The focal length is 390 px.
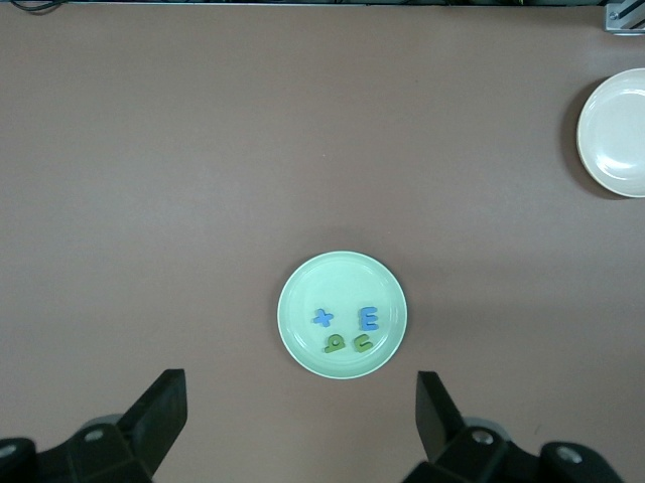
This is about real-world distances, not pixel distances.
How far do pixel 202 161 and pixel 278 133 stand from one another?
0.129 meters

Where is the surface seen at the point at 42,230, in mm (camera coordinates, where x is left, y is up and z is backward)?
(448, 24, -613)

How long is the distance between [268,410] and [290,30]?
60.7 cm

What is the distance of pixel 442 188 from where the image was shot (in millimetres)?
624

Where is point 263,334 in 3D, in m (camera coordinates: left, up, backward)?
(0.100, -0.143, -0.627)

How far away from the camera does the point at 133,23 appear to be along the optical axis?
1.985 ft

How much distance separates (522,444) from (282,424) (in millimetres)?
398

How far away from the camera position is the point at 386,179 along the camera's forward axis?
62.2 centimetres

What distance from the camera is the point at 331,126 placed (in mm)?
617

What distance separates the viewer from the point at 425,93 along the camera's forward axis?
618 millimetres

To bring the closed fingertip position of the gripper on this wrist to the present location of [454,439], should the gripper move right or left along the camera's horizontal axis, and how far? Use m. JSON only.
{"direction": "right", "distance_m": 0.046}

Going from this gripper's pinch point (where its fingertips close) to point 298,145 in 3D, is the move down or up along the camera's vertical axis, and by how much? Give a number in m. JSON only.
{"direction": "up", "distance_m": 0.221}

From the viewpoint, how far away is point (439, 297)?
630 mm

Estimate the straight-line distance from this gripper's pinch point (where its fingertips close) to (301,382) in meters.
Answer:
0.494

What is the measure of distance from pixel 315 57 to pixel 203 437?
2.087 ft

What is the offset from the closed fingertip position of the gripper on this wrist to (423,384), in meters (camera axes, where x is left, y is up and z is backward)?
(-0.045, 0.013, 0.026)

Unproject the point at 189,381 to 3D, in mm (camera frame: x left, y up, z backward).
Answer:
(219, -220, -627)

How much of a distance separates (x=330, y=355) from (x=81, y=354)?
400mm

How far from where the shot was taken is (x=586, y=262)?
0.633m

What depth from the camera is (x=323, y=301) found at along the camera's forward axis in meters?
0.623

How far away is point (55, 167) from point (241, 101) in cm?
31.1

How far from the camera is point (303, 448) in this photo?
24.99 inches
